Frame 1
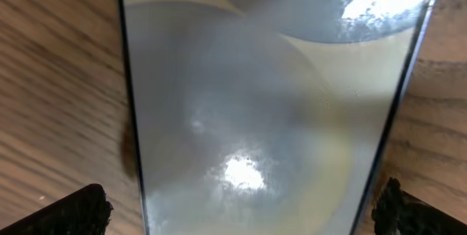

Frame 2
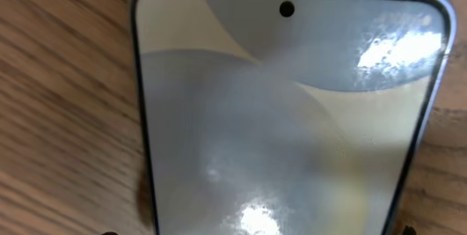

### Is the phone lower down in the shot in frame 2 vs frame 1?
yes

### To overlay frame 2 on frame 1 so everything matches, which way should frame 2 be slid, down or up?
up

